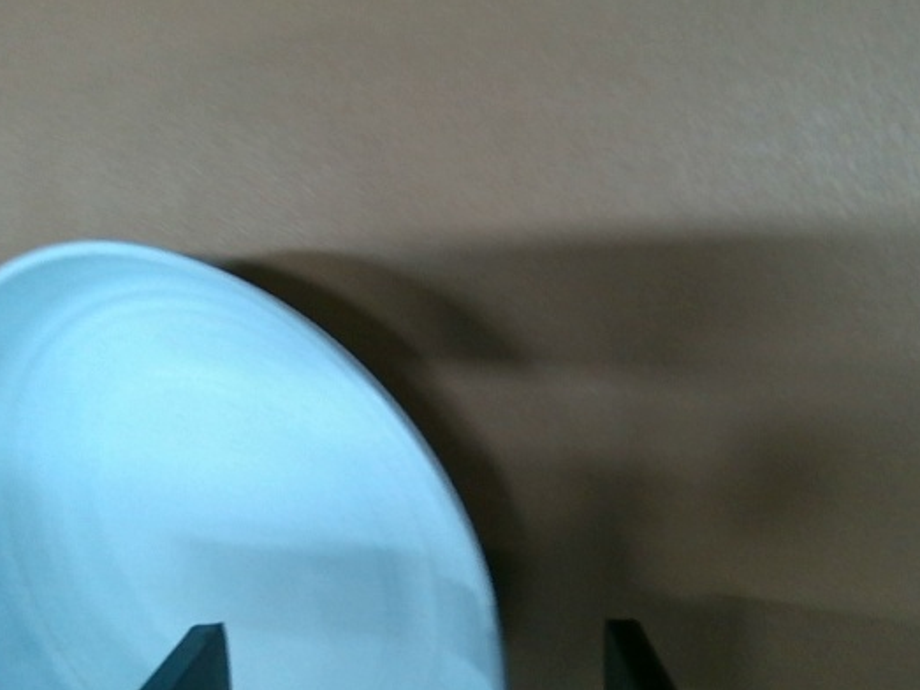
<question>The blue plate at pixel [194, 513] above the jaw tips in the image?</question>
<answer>yes</answer>
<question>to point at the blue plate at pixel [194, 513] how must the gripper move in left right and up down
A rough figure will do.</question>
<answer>69 mm left / 18 mm up</answer>
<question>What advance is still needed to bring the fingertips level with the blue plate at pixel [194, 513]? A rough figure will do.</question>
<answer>43 mm</answer>
